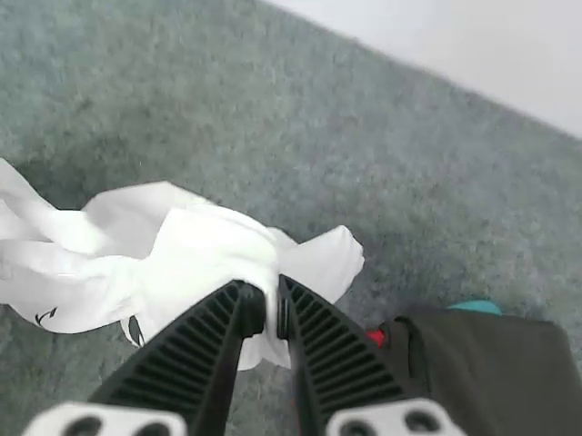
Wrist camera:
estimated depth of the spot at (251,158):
38.3 centimetres
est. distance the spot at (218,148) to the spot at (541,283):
34.2 centimetres
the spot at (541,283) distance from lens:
40.9 centimetres
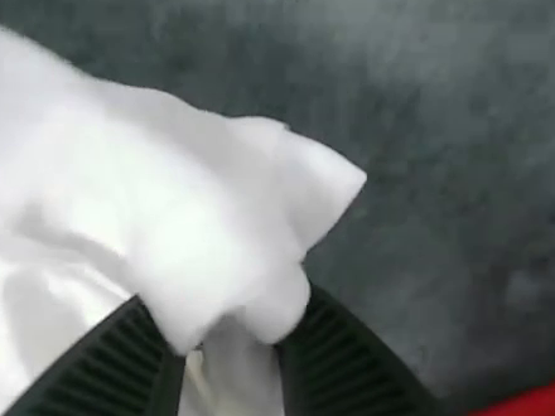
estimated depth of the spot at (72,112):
13.4 centimetres
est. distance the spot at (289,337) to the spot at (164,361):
2.5 centimetres
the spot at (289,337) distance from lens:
11.2 centimetres
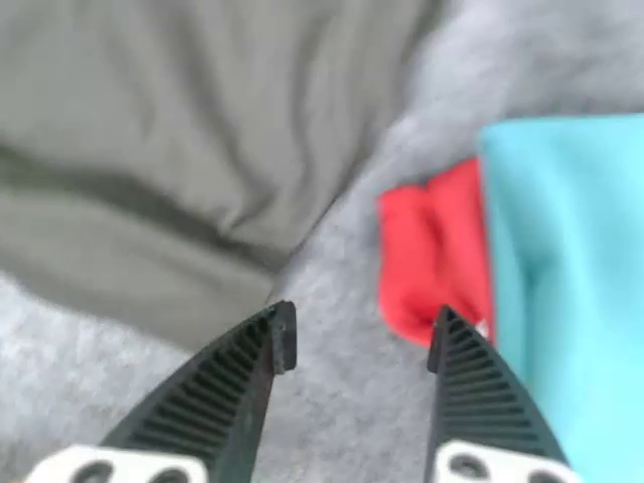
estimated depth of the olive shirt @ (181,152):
18.3 centimetres
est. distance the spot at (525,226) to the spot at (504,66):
7.4 centimetres
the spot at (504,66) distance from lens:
18.7 centimetres
